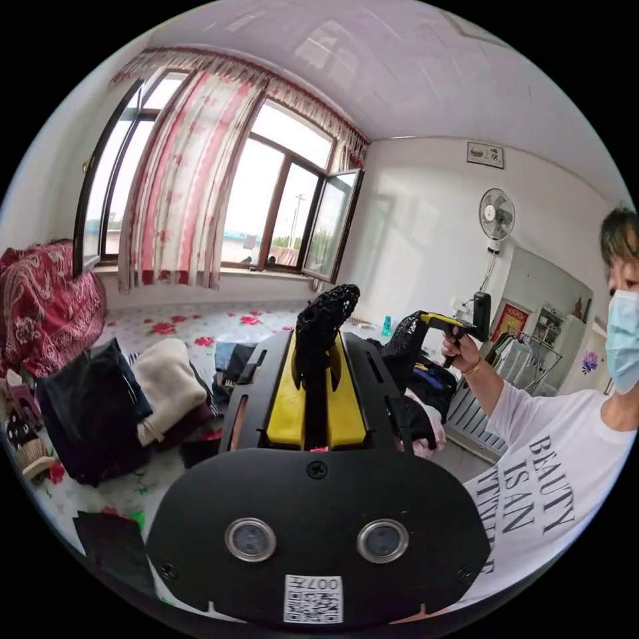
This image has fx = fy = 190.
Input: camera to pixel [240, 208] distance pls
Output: Pixel [240, 208] appears at a camera distance of 1.7 metres.
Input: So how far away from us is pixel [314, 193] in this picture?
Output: In camera coordinates, pixel [314, 193] has a depth of 2.2 metres.
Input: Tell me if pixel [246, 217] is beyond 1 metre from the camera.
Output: Yes
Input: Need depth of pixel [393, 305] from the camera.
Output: Pixel [393, 305] has a depth from the camera of 2.1 metres.
